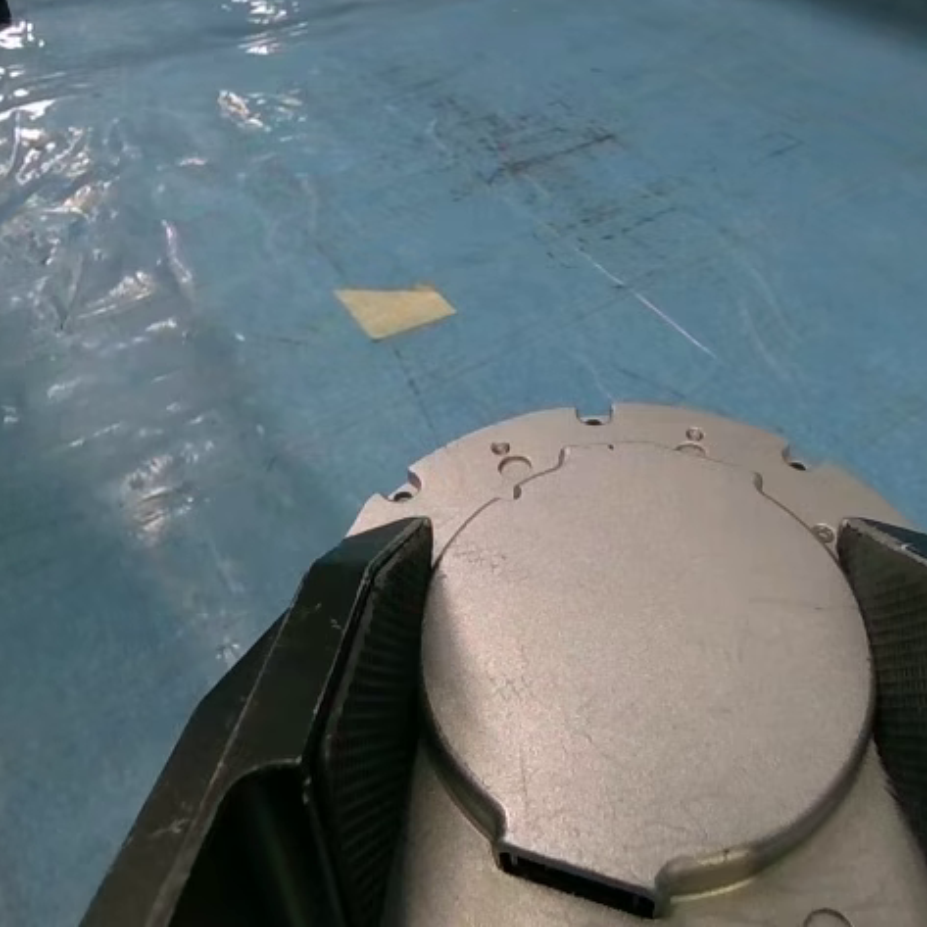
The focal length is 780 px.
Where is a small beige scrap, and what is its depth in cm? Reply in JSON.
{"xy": [385, 314], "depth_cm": 21.2}
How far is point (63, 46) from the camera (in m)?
0.356
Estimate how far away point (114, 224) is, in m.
0.248
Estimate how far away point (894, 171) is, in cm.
26.3
